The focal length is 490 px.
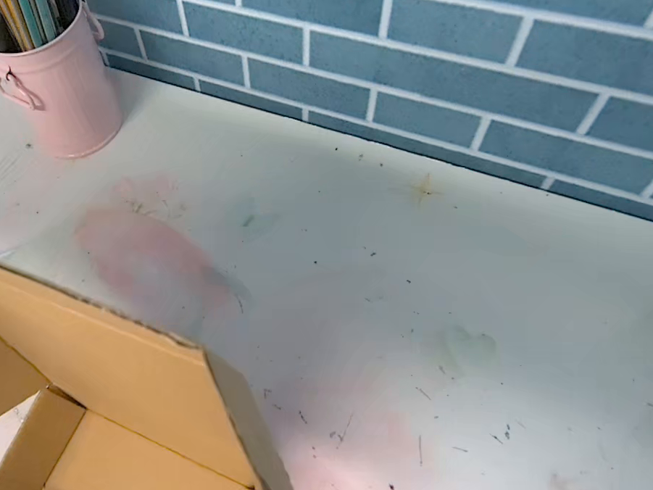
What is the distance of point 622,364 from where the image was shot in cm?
39.2

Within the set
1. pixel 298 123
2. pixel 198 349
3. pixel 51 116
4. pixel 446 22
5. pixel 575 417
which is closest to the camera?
pixel 198 349

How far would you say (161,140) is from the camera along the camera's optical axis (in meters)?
0.483

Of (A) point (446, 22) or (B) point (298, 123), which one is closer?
(A) point (446, 22)

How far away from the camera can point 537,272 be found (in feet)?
1.401

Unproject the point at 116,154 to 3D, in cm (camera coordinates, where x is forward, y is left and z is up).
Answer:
(47.2, 21.4, 8.6)

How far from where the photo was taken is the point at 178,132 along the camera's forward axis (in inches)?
19.29

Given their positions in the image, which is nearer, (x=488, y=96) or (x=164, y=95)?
(x=488, y=96)

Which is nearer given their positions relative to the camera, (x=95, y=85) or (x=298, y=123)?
(x=95, y=85)

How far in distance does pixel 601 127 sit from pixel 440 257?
0.138m

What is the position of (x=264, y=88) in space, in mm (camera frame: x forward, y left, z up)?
(505, 67, 145)

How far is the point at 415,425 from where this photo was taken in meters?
0.356

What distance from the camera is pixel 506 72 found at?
410mm

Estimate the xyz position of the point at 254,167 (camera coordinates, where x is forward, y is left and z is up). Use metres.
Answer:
(0.470, 0.072, 0.068)

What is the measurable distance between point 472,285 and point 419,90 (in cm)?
15.7

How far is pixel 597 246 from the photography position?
44.1 centimetres

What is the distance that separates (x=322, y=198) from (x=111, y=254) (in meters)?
0.194

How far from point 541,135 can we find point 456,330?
0.161m

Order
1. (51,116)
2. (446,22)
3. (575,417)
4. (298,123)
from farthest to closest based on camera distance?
1. (298,123)
2. (51,116)
3. (446,22)
4. (575,417)

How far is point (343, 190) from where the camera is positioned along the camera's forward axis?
459 millimetres

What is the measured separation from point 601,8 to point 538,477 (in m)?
0.276

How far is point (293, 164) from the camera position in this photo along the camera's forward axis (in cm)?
47.3

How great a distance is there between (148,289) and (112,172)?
13.5 cm
